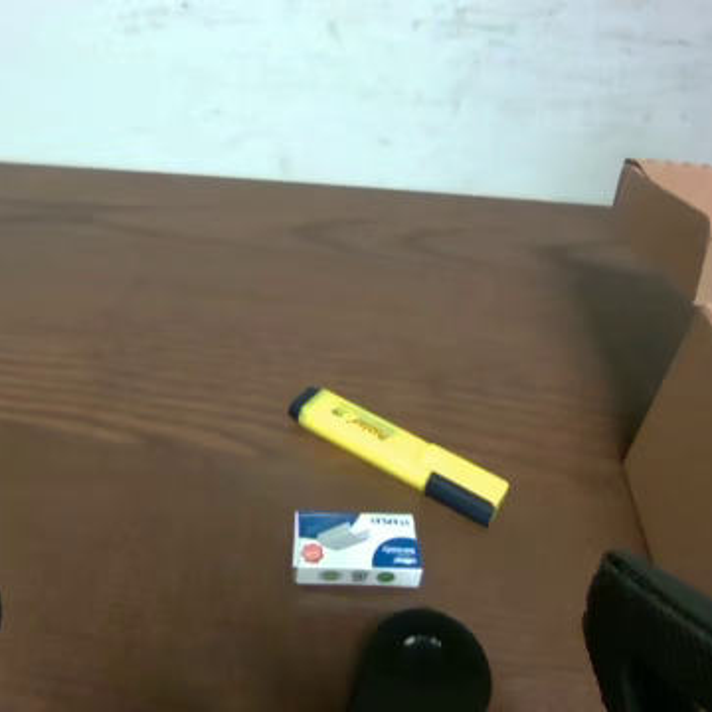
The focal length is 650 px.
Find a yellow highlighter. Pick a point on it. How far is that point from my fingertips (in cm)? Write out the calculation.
Where the fingertips would meet: pixel (281, 584), depth ≈ 9.5 cm
Yellow highlighter: pixel (422, 463), depth ≈ 31.0 cm
Ahead = object depth - fingertip depth = 31.0 - 9.5 = 21.5 cm
Right of the fingertips ≈ 6.6 cm
Down from the fingertips ≈ 1.8 cm
Straight-line distance = √(ahead² + right² + down²) = √(21.5² + 6.6² + 1.8²) = 22.6 cm
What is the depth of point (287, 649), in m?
0.249
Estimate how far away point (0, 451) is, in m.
0.326
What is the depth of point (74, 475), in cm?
31.6
